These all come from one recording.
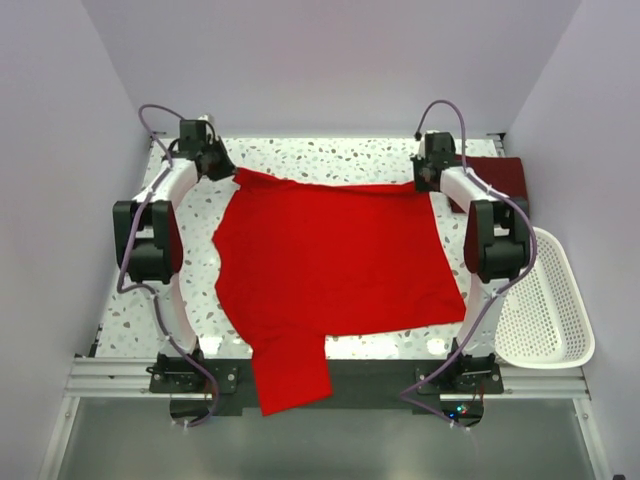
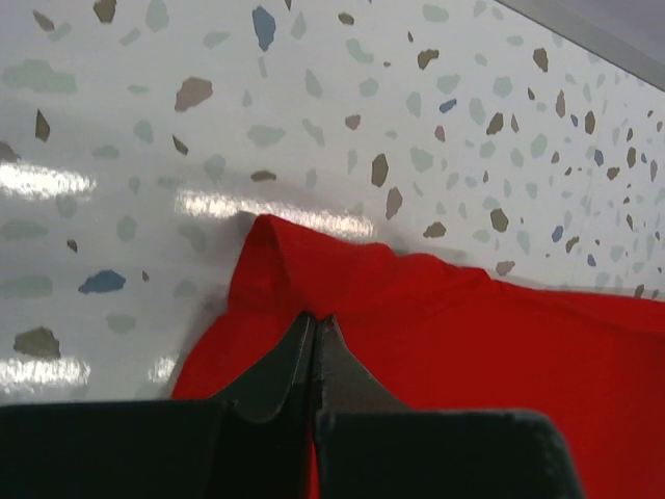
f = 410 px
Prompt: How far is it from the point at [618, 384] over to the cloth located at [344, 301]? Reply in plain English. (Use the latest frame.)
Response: In the real scene, the point at [618, 384] and the cloth located at [344, 301] are separated by 33.3cm, point to point.

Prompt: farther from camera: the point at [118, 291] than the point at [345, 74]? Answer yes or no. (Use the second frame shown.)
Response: No

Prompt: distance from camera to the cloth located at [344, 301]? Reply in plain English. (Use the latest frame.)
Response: Looking through the camera, the cloth located at [344, 301] is about 23.9cm away.

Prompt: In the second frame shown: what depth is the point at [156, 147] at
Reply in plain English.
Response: The camera's distance to the point at [156, 147] comes out to 19.8cm.

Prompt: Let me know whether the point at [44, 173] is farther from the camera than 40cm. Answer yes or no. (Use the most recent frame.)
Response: No

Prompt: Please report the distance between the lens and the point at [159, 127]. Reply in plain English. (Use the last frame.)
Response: From where the picture was taken, the point at [159, 127] is about 19.7cm away.

